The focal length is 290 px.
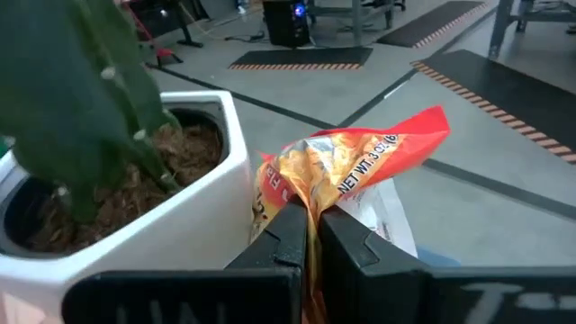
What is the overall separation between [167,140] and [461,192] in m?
1.351

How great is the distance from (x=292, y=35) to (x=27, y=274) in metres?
3.816

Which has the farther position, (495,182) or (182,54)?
(182,54)

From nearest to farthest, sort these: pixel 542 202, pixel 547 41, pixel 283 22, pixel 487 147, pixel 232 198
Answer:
pixel 232 198 < pixel 542 202 < pixel 487 147 < pixel 547 41 < pixel 283 22

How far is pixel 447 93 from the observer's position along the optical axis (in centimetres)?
195.4

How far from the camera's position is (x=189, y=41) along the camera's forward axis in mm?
4487

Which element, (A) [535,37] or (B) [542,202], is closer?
(B) [542,202]

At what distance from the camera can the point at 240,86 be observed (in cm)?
277.7

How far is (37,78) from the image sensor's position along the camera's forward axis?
3.66 inches

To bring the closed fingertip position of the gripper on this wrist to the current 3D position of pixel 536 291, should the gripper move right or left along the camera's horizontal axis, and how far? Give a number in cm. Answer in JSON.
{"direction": "right", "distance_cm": 2.0}

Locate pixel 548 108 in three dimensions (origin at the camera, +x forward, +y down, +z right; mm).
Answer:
(1614, -305, 1456)

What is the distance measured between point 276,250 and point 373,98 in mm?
2189

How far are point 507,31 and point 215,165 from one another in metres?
3.365

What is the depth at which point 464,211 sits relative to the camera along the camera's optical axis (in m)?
1.150

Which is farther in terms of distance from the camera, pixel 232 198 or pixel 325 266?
pixel 232 198

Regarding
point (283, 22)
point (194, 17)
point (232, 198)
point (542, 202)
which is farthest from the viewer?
point (194, 17)

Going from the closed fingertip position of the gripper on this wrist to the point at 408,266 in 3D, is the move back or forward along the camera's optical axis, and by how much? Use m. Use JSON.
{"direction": "back", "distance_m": 0.051}

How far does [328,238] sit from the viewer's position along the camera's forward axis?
0.077m

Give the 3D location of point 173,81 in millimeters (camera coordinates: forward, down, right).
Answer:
(3305, -926, -1298)

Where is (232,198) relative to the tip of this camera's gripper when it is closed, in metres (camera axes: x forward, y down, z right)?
(0.021, -0.003, -0.035)

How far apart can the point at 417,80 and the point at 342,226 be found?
2.411m

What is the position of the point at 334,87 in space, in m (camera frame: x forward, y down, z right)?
(2.374, -0.612, 0.379)

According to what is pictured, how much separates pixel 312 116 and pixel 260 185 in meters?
1.973

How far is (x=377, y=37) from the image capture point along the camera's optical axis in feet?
10.485

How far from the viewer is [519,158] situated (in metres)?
1.342

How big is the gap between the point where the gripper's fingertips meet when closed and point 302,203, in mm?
16

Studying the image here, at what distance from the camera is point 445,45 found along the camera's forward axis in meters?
2.649
